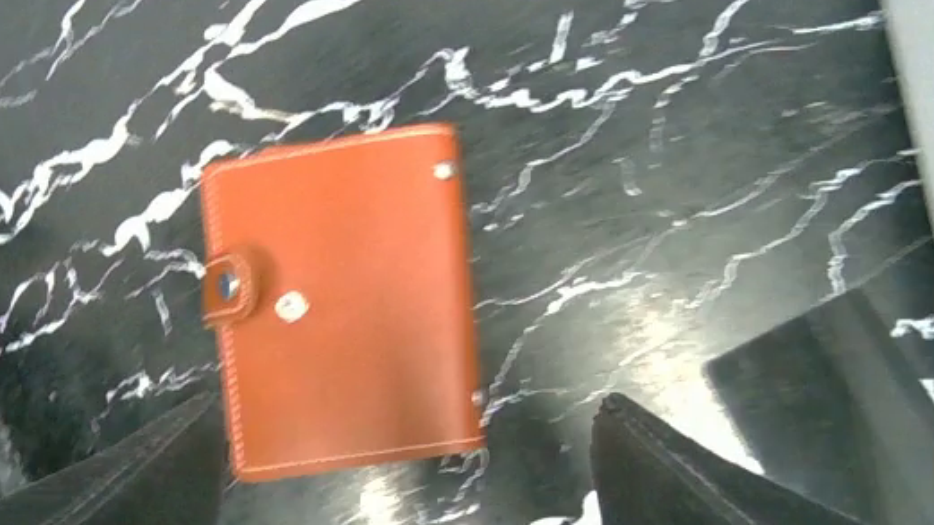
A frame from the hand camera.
Input: How wide should I open the fingers to get around the wallet at (339, 285)?
a) 8.4 centimetres
b) 5.8 centimetres
c) 12.3 centimetres
Output: a
Input: Checking: how far is the wallet at (339, 285) from my camera right now?
a) 10.6 centimetres
b) 16.1 centimetres
c) 7.0 centimetres
d) 24.5 centimetres
Output: d
